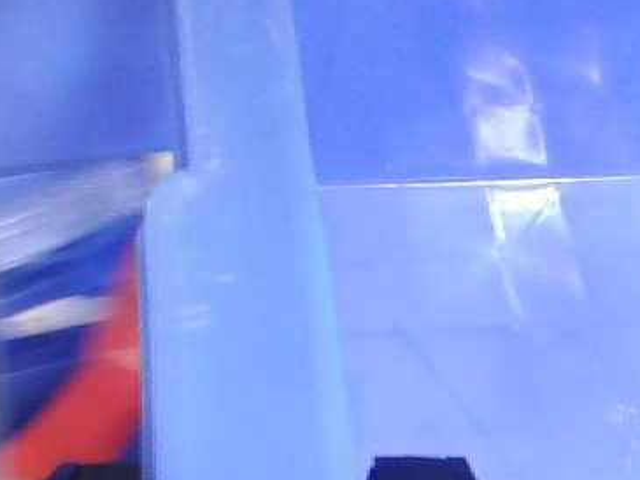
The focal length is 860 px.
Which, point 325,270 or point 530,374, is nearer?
point 325,270

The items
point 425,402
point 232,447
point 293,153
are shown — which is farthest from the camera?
point 425,402

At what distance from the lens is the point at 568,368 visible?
30.1cm

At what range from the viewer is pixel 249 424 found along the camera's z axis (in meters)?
0.092

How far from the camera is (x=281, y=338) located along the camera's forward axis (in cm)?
10.0

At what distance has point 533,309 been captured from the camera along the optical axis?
31.0 cm

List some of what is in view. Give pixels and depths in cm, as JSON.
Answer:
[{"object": "blue bin", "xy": [581, 335], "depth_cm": 30.8}]

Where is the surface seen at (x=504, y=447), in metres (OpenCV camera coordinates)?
(0.059, 0.067, 0.284)

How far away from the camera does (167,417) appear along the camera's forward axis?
0.093m

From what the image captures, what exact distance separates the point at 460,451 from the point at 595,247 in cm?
9.9

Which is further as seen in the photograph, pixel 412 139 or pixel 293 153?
pixel 412 139

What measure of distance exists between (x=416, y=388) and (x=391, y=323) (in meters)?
0.024

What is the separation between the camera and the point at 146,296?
0.337 feet

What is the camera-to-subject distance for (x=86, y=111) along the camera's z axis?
38.2 centimetres

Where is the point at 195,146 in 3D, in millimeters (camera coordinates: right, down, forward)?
(-15, -11, 105)

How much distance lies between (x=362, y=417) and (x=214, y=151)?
0.187 m

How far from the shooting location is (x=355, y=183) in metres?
0.317
